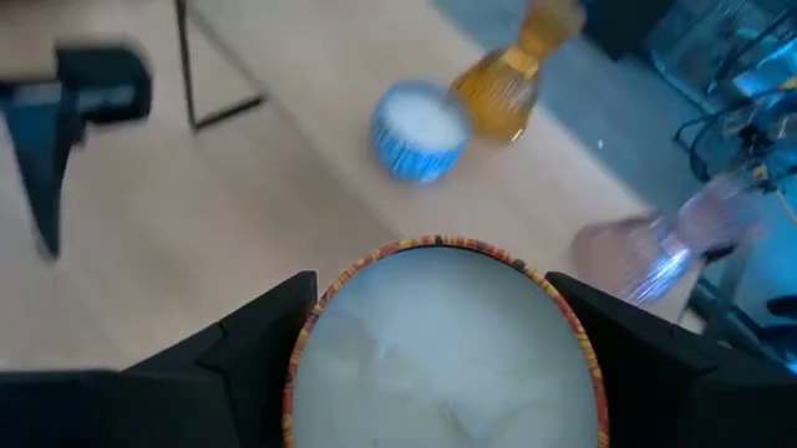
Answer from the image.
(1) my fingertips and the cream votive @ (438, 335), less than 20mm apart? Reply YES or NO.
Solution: NO
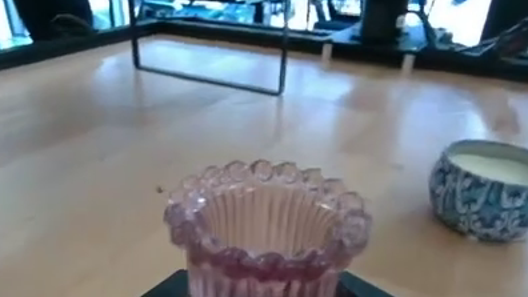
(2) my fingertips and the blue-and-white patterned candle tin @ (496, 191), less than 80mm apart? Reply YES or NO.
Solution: NO
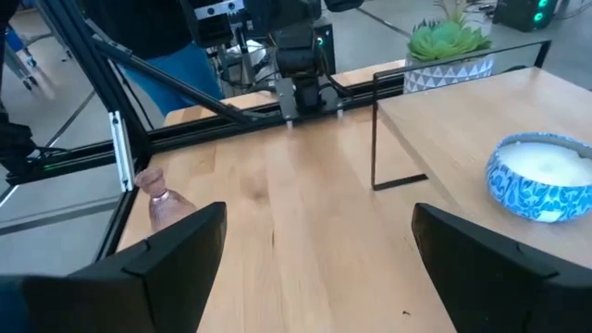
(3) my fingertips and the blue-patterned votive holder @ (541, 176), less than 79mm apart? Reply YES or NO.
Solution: NO
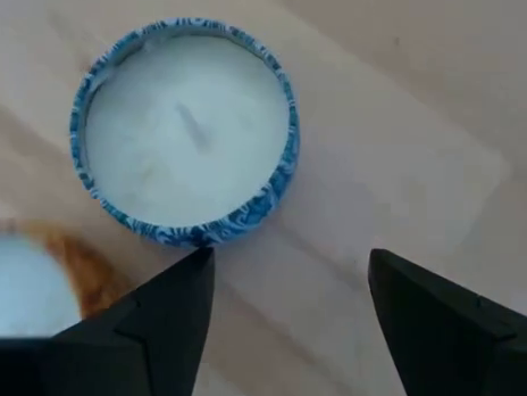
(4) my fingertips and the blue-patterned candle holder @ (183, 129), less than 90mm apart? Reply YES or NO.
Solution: YES
